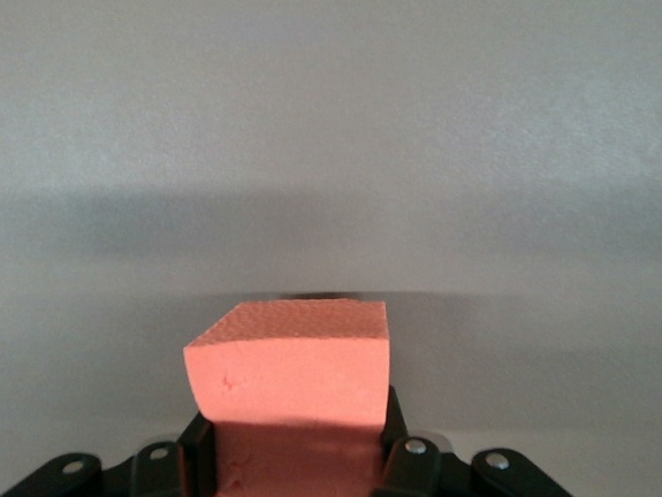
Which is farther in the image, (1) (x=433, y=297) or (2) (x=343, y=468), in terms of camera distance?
(1) (x=433, y=297)

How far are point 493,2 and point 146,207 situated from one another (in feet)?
0.57

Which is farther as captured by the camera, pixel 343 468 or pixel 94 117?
pixel 94 117

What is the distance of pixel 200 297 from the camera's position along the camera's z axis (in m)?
0.21

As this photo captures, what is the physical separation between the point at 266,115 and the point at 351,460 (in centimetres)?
14.1

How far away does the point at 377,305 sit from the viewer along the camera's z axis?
0.17 metres

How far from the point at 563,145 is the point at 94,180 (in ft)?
0.68

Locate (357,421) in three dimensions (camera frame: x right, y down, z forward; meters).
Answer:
(0.007, 0.047, 0.122)

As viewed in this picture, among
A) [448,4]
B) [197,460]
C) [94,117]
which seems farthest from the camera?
[94,117]

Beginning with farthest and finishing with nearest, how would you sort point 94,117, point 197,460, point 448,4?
point 94,117 > point 448,4 > point 197,460

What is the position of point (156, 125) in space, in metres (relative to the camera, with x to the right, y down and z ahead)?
(-0.079, -0.055, 0.199)

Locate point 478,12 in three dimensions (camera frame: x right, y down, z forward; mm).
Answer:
(61, -97, 180)

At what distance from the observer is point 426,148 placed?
0.624 ft

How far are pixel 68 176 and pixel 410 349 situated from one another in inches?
6.99

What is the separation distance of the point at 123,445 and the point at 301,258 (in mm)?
133

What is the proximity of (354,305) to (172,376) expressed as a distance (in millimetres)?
108

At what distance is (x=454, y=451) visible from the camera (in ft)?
0.68

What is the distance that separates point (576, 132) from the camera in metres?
0.18

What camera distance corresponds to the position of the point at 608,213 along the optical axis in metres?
0.19

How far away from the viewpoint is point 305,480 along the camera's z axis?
12.5 cm

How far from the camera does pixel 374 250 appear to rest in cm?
19.9

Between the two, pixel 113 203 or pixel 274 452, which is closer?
pixel 274 452

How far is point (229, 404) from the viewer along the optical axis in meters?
0.12
